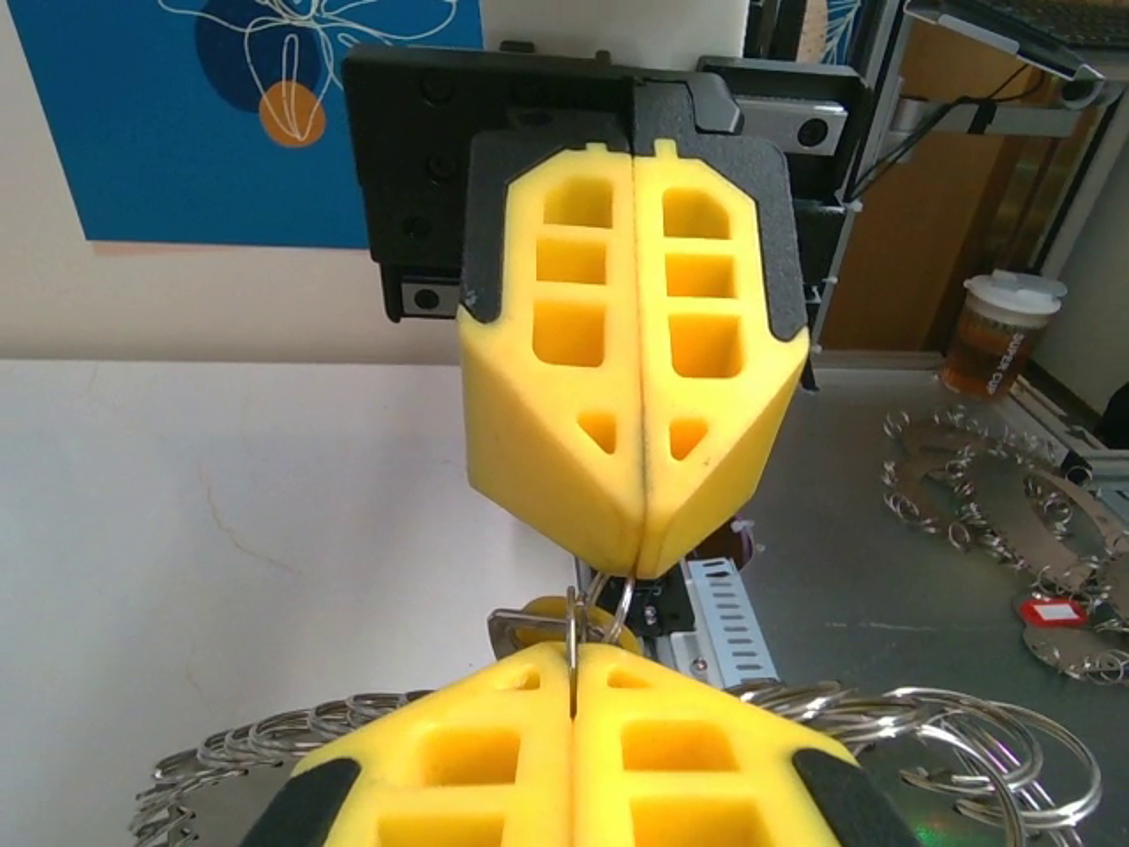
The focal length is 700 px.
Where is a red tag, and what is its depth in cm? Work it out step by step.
Location: (1052, 609)
Edges: (1020, 613), (1085, 613)
Apparent size = 1085 - 1020 = 65 px
True size ≈ 5.0 cm
Depth = focal length · true size / apparent size = 700 · 5.0 / 65 = 53.8 cm
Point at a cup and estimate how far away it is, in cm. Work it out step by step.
Location: (1009, 307)
Edges: (985, 398), (1019, 274)
Apparent size = √((1019 - 985)² + (398 - 274)²) = 129 px
True size ≈ 14.3 cm
Depth = focal length · true size / apparent size = 700 · 14.3 / 129 = 77.6 cm
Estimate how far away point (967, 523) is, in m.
0.612
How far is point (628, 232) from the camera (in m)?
0.104
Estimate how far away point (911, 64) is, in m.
0.665
